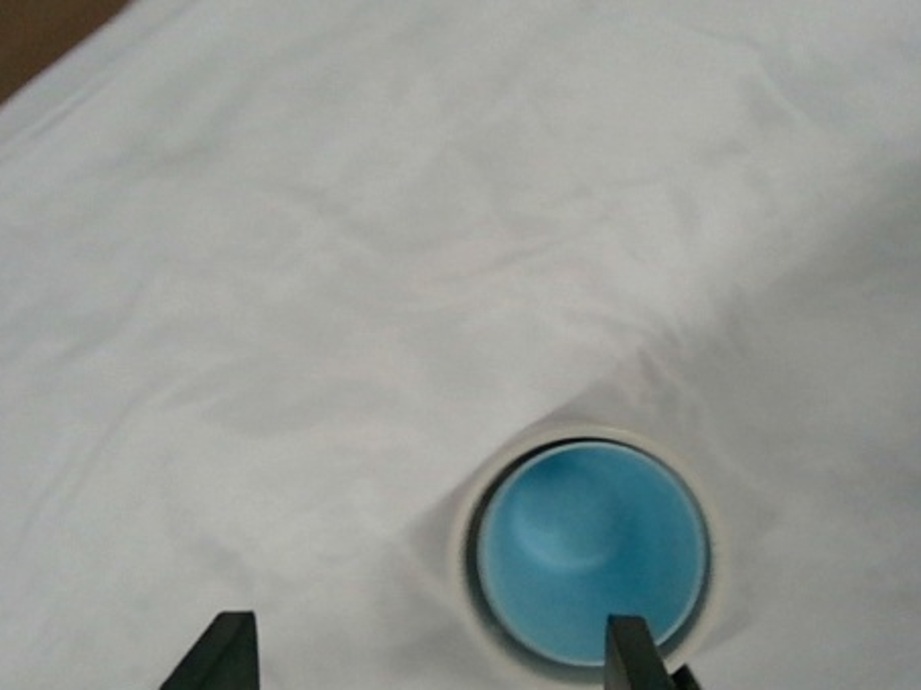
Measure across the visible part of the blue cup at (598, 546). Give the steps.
True span ≈ 9.7 cm
Edge pixels: (478, 588), (700, 512)
Span in the image = √((700 − 478)² + (588 − 512)²) = 235 px
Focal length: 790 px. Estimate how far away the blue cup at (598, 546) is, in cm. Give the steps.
Depth = focal length × true span ÷ span in the image = 790 × 9.7 ÷ 235 = 32.6 cm
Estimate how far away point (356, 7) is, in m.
0.335
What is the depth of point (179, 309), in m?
0.343
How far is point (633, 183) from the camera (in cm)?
33.7
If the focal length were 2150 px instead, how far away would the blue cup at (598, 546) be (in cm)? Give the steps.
Depth = focal length × true span ÷ span in the image = 2150 × 9.7 ÷ 235 = 88.7 cm
